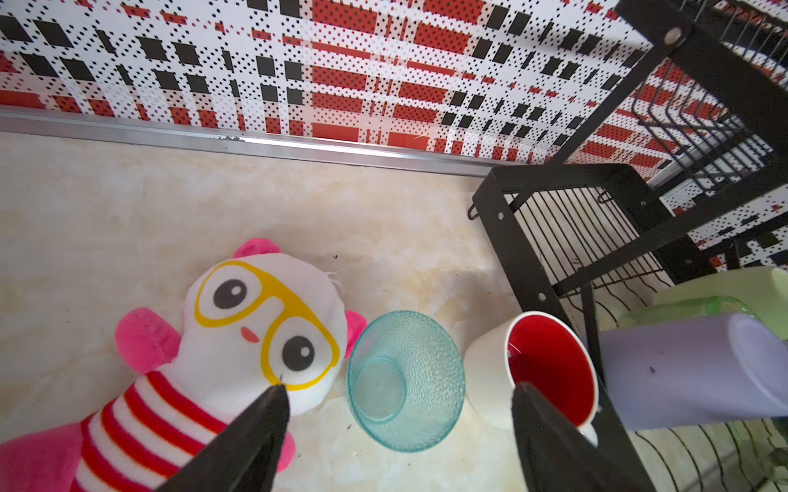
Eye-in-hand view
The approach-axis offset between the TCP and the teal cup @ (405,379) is 11 cm.
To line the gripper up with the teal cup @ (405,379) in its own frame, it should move 1 cm to the right and 14 cm down.
